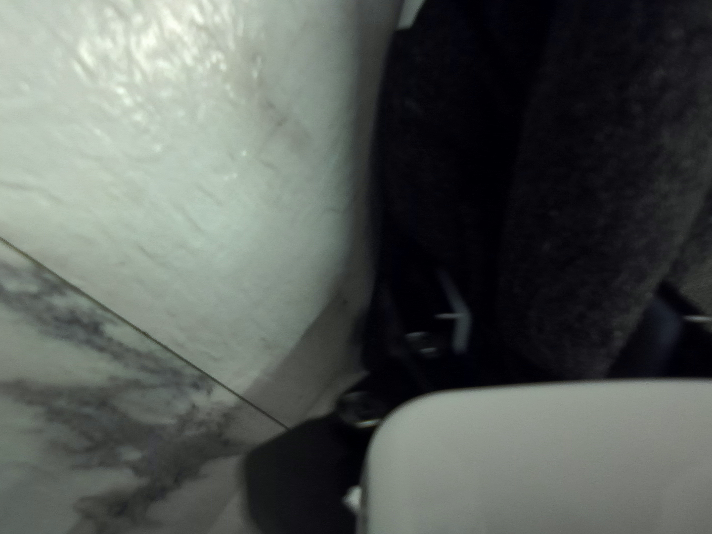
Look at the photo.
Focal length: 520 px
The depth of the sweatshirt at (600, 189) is 10.2 cm.
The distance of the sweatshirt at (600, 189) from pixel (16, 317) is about 10.8 cm.
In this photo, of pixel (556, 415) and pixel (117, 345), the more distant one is pixel (117, 345).
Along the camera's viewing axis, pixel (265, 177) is 11.6 cm out.
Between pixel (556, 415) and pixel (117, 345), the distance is 8.2 cm.
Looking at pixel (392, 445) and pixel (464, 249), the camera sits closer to pixel (392, 445).
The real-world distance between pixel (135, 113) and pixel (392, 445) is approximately 6.9 cm.
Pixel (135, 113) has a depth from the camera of 8.8 cm.
